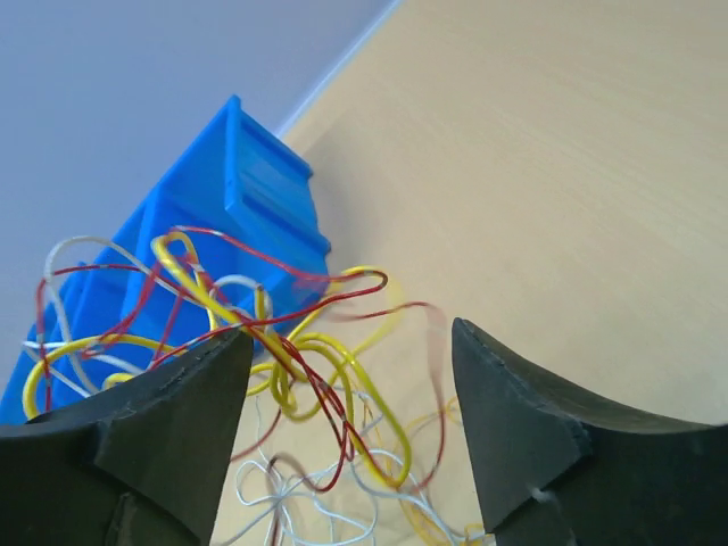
[request] From the viewpoint of this shot, is the surface at <365, 152> under 0.7 metres away?
[reply] Yes.
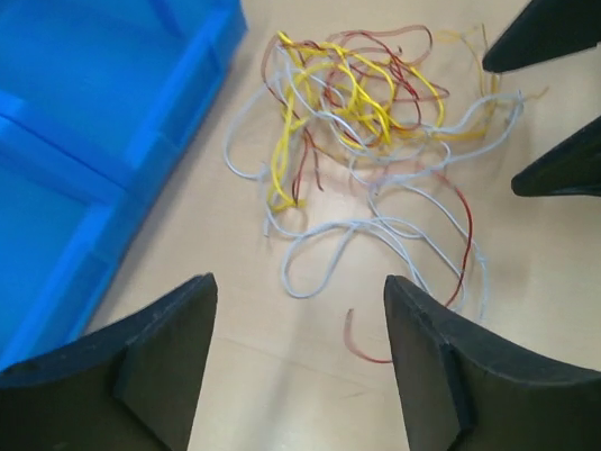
[request] From the viewpoint of this shot, is the surface at <410, 96> under 0.23 metres away?
[reply] No.
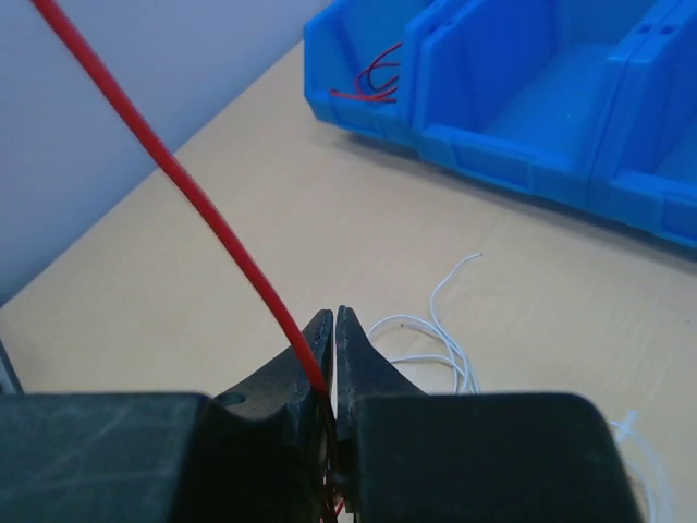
[request] From the viewpoint of this shot, is the surface at <104, 159> under 0.33 metres away?
[reply] No.
